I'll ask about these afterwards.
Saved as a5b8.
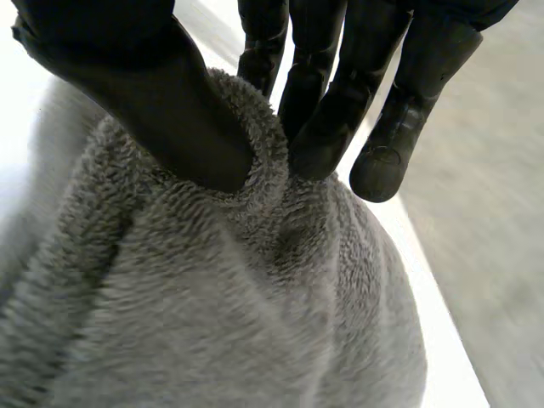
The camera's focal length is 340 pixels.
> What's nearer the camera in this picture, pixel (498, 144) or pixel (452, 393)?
Pixel (452, 393)
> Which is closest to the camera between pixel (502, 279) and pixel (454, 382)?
Pixel (454, 382)
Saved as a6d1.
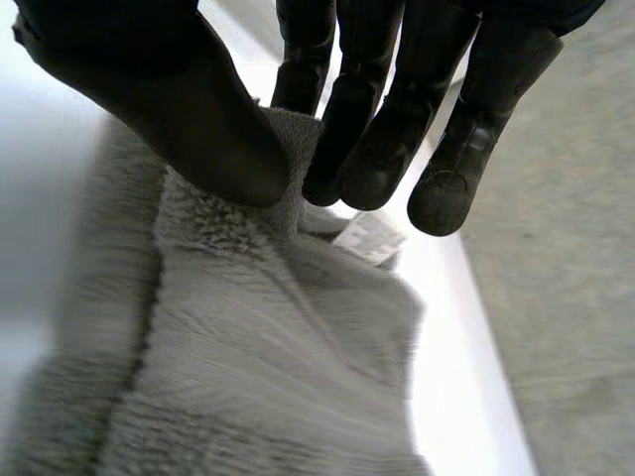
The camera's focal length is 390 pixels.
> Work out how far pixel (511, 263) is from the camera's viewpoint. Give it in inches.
24.2 inches
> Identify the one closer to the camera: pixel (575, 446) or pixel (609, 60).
Pixel (575, 446)
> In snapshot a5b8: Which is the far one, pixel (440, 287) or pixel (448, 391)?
Pixel (440, 287)
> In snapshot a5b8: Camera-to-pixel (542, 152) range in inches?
21.2 inches
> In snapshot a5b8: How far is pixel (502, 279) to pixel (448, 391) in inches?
8.6 inches
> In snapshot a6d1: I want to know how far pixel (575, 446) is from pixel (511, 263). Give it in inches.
10.1 inches
